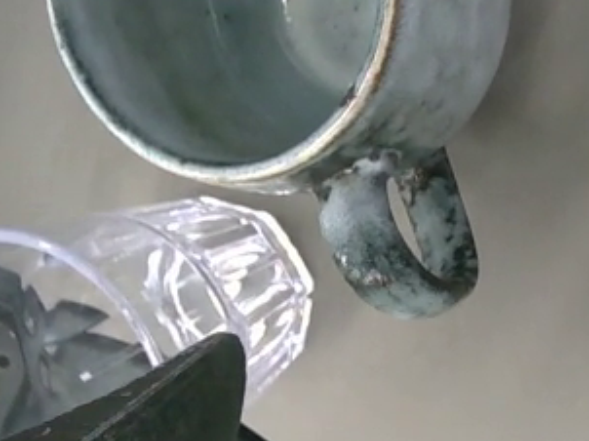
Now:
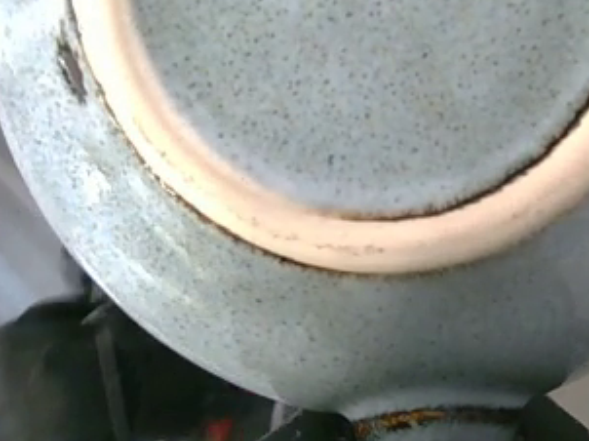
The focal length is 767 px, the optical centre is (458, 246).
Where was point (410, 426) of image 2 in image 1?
moved
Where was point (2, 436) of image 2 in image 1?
out of view
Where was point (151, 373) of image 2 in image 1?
out of view
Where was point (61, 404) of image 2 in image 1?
out of view
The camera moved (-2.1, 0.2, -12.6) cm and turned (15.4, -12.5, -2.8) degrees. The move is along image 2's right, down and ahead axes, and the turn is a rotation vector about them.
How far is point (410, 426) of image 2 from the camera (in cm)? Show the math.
Same point in image 1: it moved, so can't triangulate
Estimated depth: about 9.5 cm
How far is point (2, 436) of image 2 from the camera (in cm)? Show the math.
Same point in image 1: out of view, so can't triangulate
Estimated depth: about 34.7 cm
